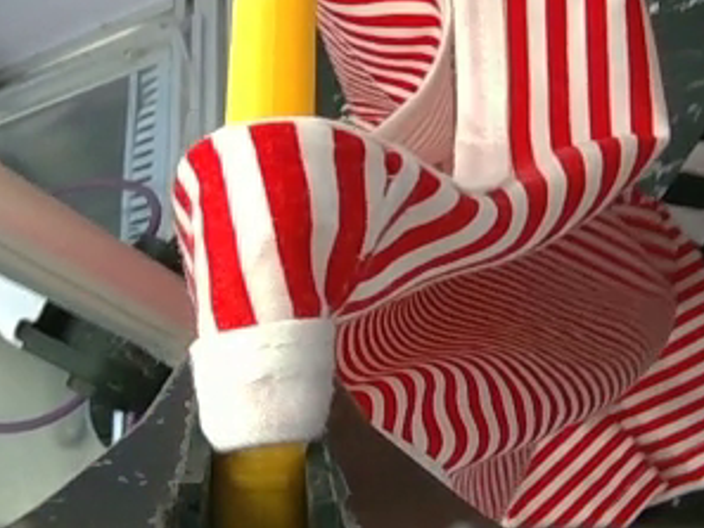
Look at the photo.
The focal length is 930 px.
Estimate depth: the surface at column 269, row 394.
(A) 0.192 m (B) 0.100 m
B
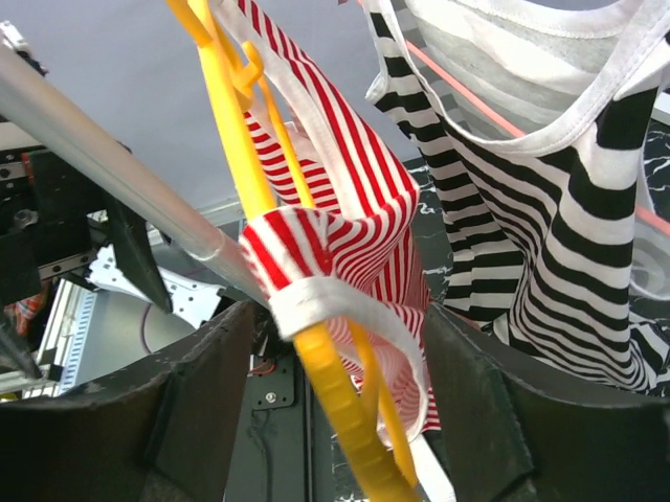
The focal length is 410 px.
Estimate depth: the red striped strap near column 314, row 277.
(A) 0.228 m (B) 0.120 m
B
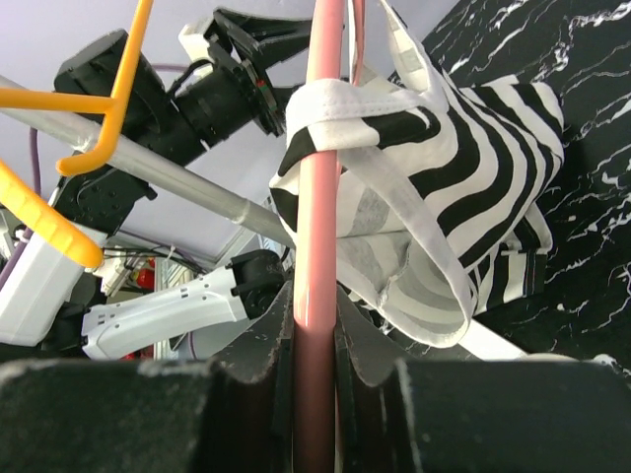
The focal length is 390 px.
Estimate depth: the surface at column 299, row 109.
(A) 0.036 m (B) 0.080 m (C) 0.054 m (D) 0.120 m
D
